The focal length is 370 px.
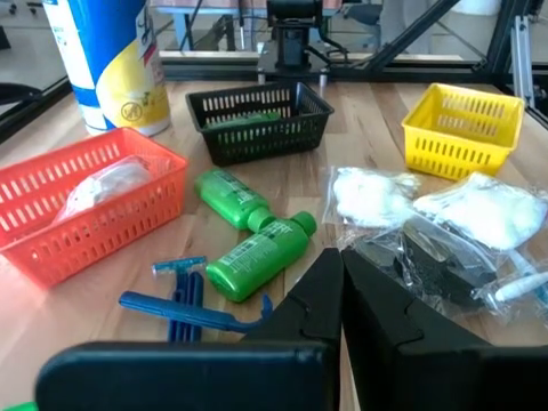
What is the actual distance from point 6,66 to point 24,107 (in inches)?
147.78

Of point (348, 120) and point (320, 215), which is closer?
point (320, 215)

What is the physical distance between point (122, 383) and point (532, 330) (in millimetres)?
290

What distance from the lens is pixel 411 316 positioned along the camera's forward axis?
2.56 inches

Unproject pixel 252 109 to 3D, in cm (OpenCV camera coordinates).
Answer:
(-2.7, -12.9, 50.2)

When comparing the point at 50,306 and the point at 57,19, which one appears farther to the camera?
the point at 57,19

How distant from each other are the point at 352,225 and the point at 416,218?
0.188 feet

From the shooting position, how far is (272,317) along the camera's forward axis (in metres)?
0.067

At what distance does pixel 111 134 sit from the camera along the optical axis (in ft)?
1.248

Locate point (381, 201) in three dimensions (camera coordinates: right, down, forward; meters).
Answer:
(0.101, -0.004, 0.338)

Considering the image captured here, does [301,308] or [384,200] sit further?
[384,200]

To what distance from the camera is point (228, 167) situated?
43.8 cm

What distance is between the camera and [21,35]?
435.0 cm

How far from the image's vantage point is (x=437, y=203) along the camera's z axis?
0.319 metres

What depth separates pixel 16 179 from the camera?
1.112 ft

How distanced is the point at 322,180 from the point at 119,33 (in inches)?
10.92

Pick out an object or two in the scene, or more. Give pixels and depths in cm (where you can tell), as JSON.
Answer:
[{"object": "white packet", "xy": [105, 187], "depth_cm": 30.2}, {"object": "orange bin", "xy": [64, 211]}]

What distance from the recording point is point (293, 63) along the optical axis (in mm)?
650
